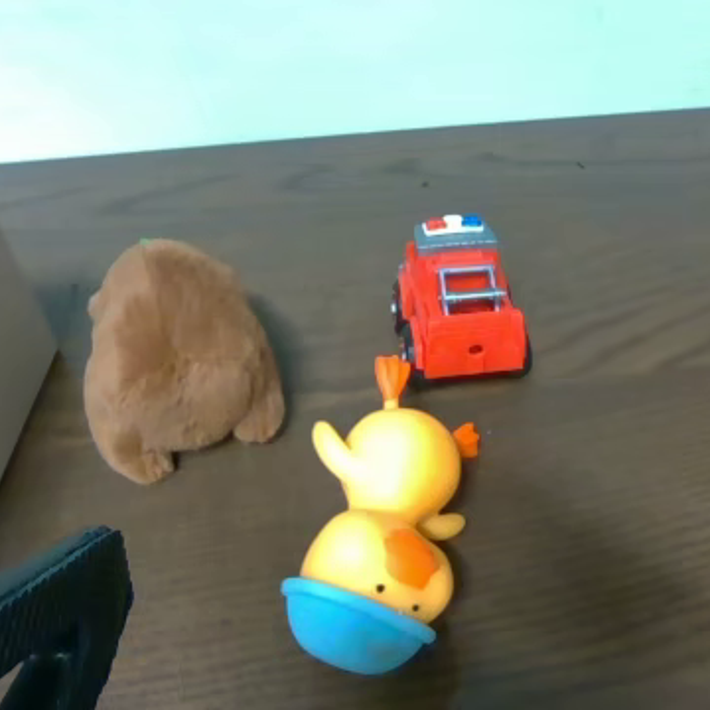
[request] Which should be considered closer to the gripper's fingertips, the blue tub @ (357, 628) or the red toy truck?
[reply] blue tub
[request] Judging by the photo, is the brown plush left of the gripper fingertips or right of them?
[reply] left
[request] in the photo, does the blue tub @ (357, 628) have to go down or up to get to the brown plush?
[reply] up
